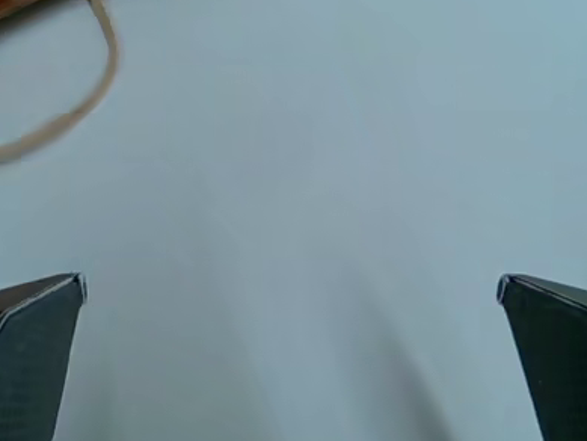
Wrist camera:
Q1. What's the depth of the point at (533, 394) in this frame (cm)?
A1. 9.4

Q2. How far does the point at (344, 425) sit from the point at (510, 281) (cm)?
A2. 6.2

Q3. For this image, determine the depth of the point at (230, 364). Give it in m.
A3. 0.155

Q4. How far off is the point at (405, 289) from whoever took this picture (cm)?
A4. 16.4

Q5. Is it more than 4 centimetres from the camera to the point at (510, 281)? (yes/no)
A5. yes

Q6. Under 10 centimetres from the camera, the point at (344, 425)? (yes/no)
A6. no

